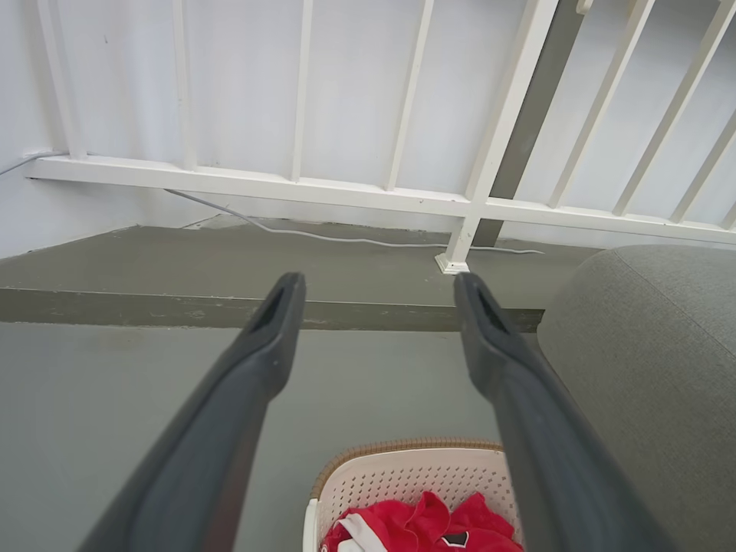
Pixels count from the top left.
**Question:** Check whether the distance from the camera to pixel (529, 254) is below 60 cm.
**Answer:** no

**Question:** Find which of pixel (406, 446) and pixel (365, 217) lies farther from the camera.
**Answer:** Pixel (365, 217).

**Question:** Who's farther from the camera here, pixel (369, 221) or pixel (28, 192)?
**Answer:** Pixel (369, 221) is the more distant one.

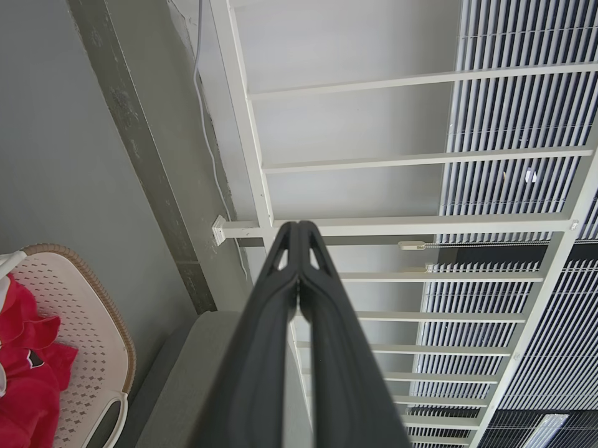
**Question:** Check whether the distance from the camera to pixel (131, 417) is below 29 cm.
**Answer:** no

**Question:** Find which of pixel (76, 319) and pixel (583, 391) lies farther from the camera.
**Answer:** Pixel (583, 391).

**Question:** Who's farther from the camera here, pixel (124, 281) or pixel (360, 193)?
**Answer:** Pixel (360, 193) is the more distant one.

